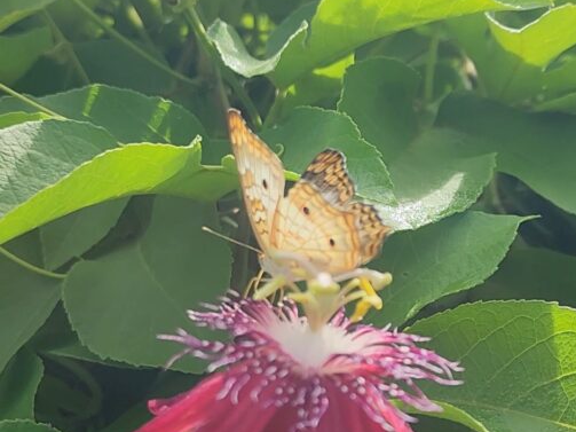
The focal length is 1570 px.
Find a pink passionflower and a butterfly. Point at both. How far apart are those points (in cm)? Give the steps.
Pink passionflower: pixel (299, 417), depth ≈ 35.1 cm
Butterfly: pixel (304, 210), depth ≈ 37.2 cm
Difference across the image ≈ 4.7 cm
Depth difference = 37.2 - 35.1 = 2.1 cm
Distance = sqrt(difference across the image^2 + depth difference^2) = sqrt(4.7^2 + 2.1^2) = 5.1 cm
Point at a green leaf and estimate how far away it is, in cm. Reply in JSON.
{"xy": [408, 7], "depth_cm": 45.0}
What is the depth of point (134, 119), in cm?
46.1
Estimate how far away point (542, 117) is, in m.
0.522
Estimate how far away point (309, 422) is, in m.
0.346
